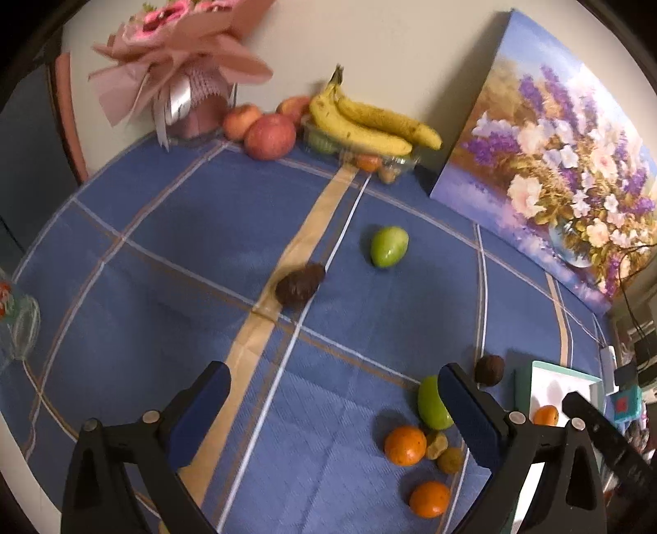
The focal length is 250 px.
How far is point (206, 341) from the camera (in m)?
0.189
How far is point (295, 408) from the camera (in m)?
0.180
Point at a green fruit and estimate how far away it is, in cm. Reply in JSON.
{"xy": [389, 247], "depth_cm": 24.8}
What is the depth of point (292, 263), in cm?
24.5
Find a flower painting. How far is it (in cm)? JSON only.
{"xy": [530, 193], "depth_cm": 29.3}
